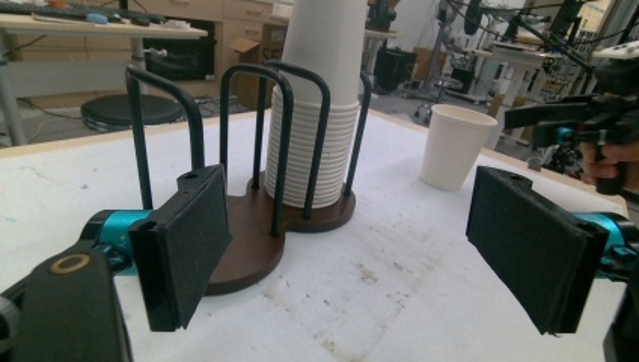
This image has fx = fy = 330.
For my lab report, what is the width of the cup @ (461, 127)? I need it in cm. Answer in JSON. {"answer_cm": 6}
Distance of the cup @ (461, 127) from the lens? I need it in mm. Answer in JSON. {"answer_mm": 358}
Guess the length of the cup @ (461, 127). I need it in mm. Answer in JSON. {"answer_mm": 107}
